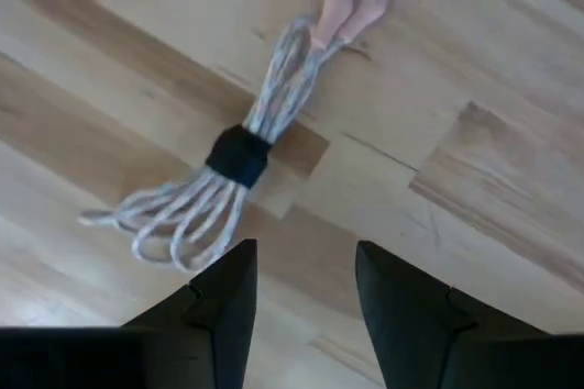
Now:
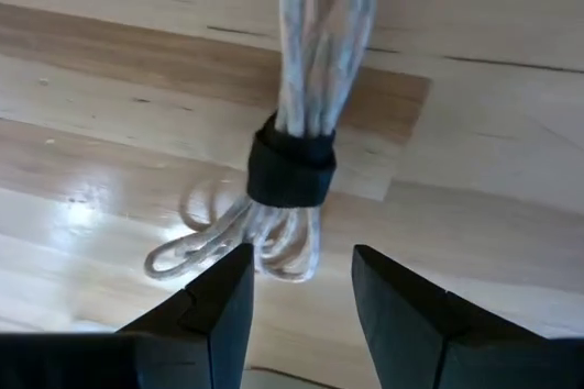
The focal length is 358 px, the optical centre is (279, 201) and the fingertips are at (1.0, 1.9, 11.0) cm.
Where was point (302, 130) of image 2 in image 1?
[257, 130]
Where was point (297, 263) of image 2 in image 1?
[207, 250]
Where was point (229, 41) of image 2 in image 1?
[227, 79]
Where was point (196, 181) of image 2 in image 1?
[154, 167]
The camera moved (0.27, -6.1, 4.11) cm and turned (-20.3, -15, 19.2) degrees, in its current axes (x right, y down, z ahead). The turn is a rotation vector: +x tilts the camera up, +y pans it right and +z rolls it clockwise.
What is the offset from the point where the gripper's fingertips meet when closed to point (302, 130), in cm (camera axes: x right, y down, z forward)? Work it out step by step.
Match in image 1: (257, 130)
Lens distortion: small
Corrected for the turn = (257, 130) rotated by (20.3, 15, -19.2) degrees = (305, -21)
Shift in y = -21 - 130 = -151 px
Pixels from centre = -21 - 201 = -222 px
Depth = (focal length · move down - pixels from centre · move ahead) / shift = (358 · (-6.1) - (-222) · 4.11) / (-151) = (-2183.8 - (-912.42)) / (-151) = -1271.38 / (-151) = 8.4 cm
Right of the camera = (x - centre x) · depth / focal length = (302 - 279) · 8.4 / 358 = 0.5 cm
Down from the camera = (y - centre y) · depth / focal length = (130 - 201) · 8.4 / 358 = -1.7 cm
Offset = (right, down, depth) - fingertips = (0.5, -1.7, 8.4) - (1.0, 1.9, 11.0) = (-0.5, -3.6, -2.6) cm
Between the fingers? no
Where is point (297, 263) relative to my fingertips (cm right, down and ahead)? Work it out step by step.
Match in image 1: (207, 250)
Lens distortion: small
Corrected for the turn = (207, 250) rotated by (20.3, 15, -19.2) degrees = (299, 129)
Shift in y = 129 - 263 = -134 px
Pixels from centre = 129 - 201 = -72 px
Depth = (focal length · move down - pixels from centre · move ahead) / shift = (358 · (-6.1) - (-72) · 4.11) / (-134) = (-2183.8 - (-295.92)) / (-134) = -1887.88 / (-134) = 14.1 cm
Right of the camera = (x - centre x) · depth / focal length = (297 - 279) · 14.1 / 358 = 0.7 cm
Down from the camera = (y - centre y) · depth / focal length = (263 - 201) · 14.1 / 358 = 2.4 cm
Offset = (right, down, depth) - fingertips = (0.7, 2.4, 14.1) - (1.0, 1.9, 11.0) = (-0.3, 0.5, 3.1) cm
Between the fingers? no
